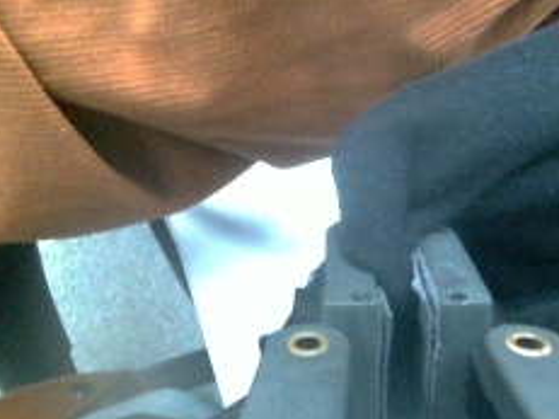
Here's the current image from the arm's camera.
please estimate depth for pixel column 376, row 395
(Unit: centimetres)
Around 7.8 centimetres

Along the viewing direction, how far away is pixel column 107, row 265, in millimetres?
Around 1240 millimetres

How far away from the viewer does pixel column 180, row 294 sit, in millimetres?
Around 1151 millimetres

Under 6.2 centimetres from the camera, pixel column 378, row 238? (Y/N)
N

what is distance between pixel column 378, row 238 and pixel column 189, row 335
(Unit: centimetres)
Around 103.6 centimetres

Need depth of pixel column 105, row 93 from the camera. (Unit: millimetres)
Around 132 millimetres

